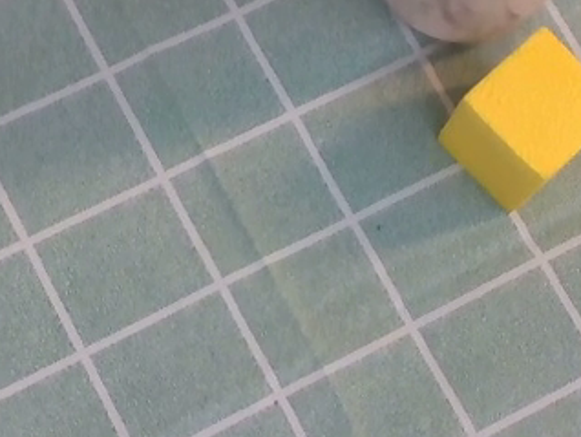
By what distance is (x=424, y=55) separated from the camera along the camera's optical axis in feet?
1.222

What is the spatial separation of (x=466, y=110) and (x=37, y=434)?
0.160 m

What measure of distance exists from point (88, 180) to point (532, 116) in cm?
13.7

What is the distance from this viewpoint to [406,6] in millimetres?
356

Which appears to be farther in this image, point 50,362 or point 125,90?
point 125,90

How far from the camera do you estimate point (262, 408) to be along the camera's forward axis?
33.4 centimetres

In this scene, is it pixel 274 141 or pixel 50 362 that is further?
pixel 274 141

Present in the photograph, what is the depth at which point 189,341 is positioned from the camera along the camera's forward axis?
33.8 centimetres

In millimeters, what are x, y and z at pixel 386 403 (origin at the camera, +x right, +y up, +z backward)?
(29, -57, -338)

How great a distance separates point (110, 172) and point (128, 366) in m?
0.062

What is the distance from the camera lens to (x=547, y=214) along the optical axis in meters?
0.360

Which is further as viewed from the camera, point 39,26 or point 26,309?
point 39,26

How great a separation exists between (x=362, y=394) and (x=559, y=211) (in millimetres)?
88

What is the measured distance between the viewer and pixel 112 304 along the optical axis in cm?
33.9

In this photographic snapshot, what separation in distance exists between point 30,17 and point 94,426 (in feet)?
0.443

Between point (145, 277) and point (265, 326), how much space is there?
40 millimetres

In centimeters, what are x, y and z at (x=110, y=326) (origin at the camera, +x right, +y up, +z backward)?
(-5.5, -3.3, -33.7)

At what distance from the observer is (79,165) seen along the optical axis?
0.351 meters

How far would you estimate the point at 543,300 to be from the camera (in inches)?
13.86

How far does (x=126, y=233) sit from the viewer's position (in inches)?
13.63

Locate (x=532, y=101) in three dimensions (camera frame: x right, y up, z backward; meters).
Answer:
(0.071, 0.034, -0.331)
